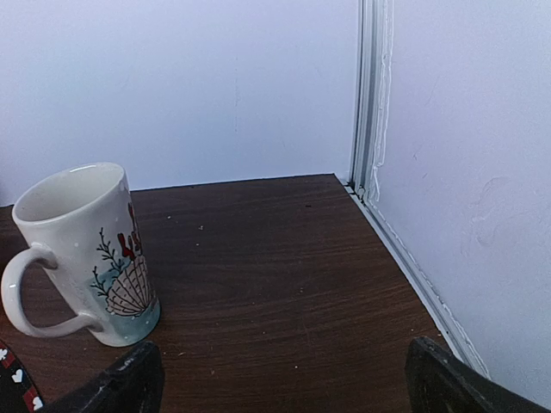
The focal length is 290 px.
Compared with the point at (x=139, y=341), the point at (x=47, y=145) is farther from the lens by 186 millimeters.
The point at (x=390, y=270) lies at a distance from the point at (x=248, y=188) of about 257 millimeters.
The distance between the camera and the point at (x=221, y=253) comes out to 325 millimeters.
The distance from the camera to the point at (x=248, y=188) is 463 millimeters.
